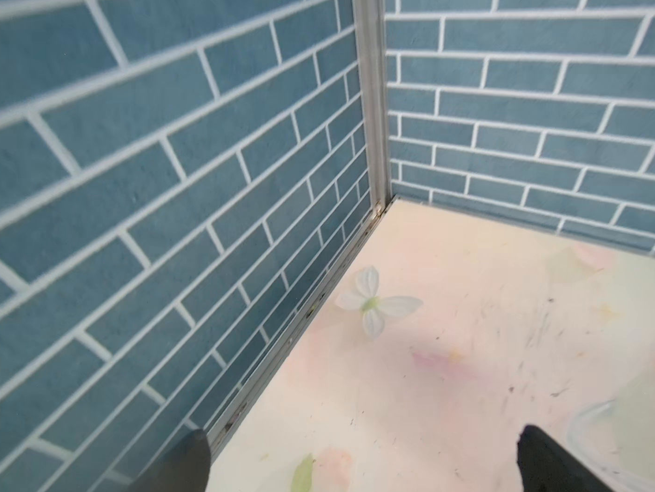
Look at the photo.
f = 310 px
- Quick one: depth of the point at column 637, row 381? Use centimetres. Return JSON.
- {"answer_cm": 28.7}
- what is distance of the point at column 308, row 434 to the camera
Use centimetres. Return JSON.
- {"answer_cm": 32.3}
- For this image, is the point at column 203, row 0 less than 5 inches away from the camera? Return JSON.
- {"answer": false}
